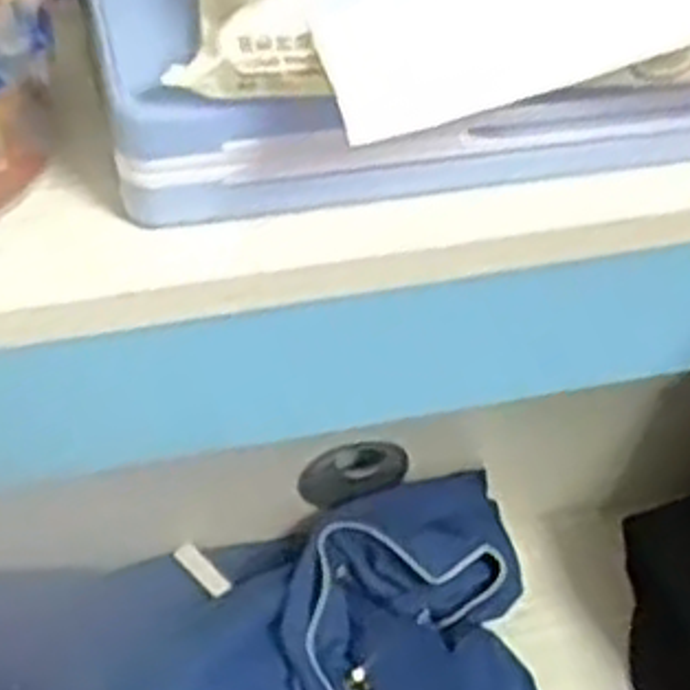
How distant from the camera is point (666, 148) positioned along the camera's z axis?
0.36m

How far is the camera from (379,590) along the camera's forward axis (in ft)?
2.58

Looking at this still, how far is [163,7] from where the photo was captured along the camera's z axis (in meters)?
0.34

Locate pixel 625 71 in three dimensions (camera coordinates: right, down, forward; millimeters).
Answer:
(66, -64, 321)

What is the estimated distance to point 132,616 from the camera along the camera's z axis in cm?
77.4

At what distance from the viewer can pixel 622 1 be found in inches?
12.53

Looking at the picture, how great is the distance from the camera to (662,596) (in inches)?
30.00

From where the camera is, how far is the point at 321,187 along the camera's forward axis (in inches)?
13.76

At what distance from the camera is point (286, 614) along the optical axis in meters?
0.77

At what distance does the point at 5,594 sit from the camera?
76.8 cm

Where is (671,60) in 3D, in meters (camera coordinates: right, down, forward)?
(0.077, -0.066, 0.318)
